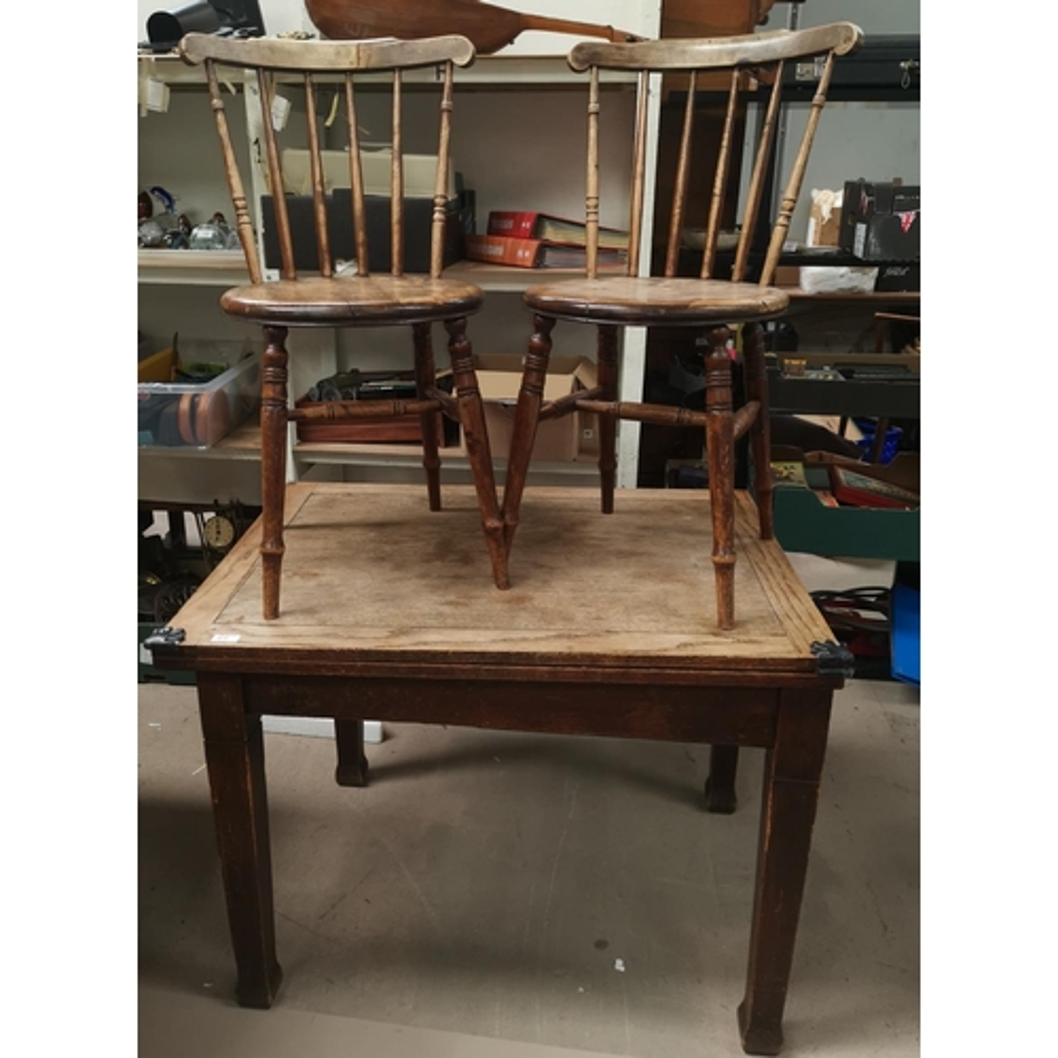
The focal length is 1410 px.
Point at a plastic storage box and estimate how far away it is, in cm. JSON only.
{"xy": [195, 398], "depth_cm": 276.3}
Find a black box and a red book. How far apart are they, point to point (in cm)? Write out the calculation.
Black box: at (375, 231), depth ≈ 263.7 cm
Red book: at (534, 252), depth ≈ 272.2 cm
Difference across the image ≈ 29.8 cm
Depth difference = 272.2 − 263.7 = 8.5 cm
Distance = √(difference across the image² + depth difference²) = √(29.8² + 8.5²) = 31.0 cm
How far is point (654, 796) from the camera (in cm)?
254.3
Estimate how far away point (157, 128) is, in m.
3.003
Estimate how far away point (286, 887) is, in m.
2.322
